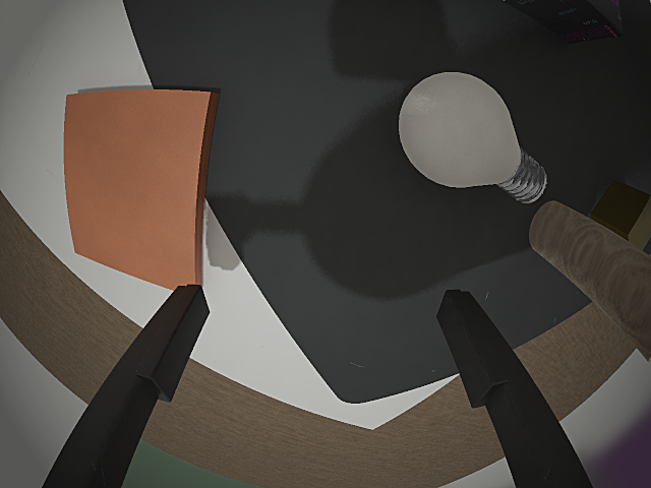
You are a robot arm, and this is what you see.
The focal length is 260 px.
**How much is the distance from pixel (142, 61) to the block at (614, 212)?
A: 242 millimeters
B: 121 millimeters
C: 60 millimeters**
A: 242 millimeters

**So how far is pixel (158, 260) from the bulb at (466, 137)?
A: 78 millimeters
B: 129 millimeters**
B: 129 millimeters

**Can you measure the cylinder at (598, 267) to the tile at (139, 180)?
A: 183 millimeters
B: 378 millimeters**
A: 183 millimeters

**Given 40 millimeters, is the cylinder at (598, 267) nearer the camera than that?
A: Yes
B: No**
B: No

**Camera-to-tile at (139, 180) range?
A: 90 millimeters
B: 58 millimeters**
A: 90 millimeters

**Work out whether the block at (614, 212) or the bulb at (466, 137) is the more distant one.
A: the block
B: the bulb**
A: the block

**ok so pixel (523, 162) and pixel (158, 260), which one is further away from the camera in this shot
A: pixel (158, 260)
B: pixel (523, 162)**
A: pixel (158, 260)

